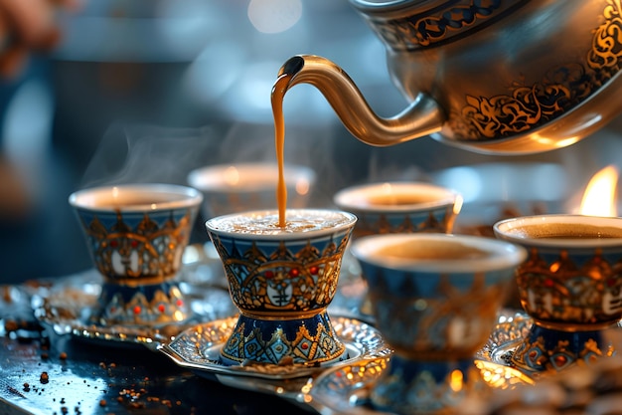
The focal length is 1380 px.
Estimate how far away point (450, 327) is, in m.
0.55
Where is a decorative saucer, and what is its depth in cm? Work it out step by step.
Location: (218, 331)
Edge pixels: (164, 353), (388, 347)
Size in pixels = √((388 - 164)² + (353 - 347)²) = 224 px
Real size ≈ 10.6 cm
Depth = focal length × real size / size in pixels = 1380 × 10.6 / 224 = 65.3 cm
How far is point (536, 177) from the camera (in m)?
0.98
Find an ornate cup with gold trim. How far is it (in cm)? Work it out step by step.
Location: (283, 283)
Edge pixels: (277, 211), (283, 362)
Size in pixels = √((283 - 277)² + (362 - 211)²) = 151 px
Real size ≈ 6.8 cm
Depth = focal length × real size / size in pixels = 1380 × 6.8 / 151 = 62.1 cm
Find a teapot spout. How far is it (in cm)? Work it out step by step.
Location: (359, 106)
Edge pixels: (281, 67), (438, 130)
Size in pixels = √((438 - 281)² + (130 - 67)²) = 169 px
Real size ≈ 7.8 cm
Depth = focal length × real size / size in pixels = 1380 × 7.8 / 169 = 63.7 cm
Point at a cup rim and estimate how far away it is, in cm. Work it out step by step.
Location: (446, 265)
Edge pixels: (351, 249), (526, 257)
Size in pixels = √((526 - 351)² + (257 - 249)²) = 175 px
Real size ≈ 7.0 cm
Depth = focal length × real size / size in pixels = 1380 × 7.0 / 175 = 55.2 cm
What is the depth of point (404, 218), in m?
0.74
